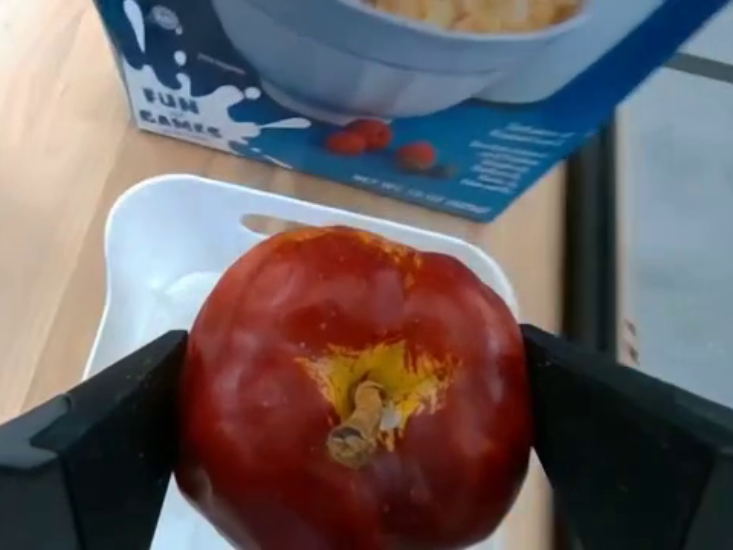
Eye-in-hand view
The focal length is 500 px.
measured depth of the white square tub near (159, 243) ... 195mm
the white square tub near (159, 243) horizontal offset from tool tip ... left: 64mm
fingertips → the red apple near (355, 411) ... 33mm
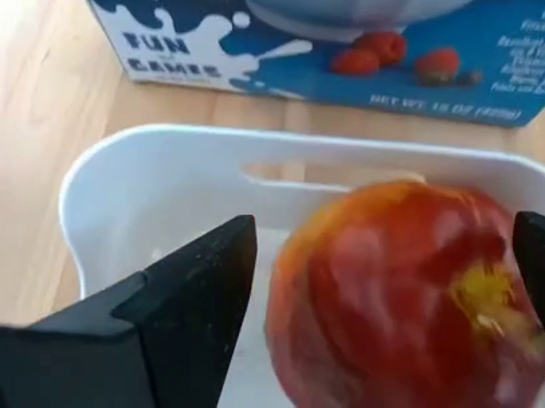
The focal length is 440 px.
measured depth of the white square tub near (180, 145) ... 115mm
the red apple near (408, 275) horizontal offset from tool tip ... right: 4mm
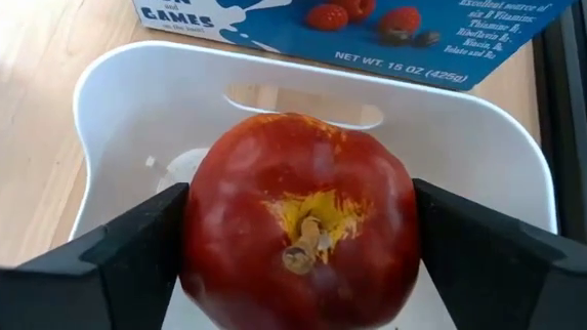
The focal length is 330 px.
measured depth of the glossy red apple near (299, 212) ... 77mm
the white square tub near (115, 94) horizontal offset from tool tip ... left: 58mm
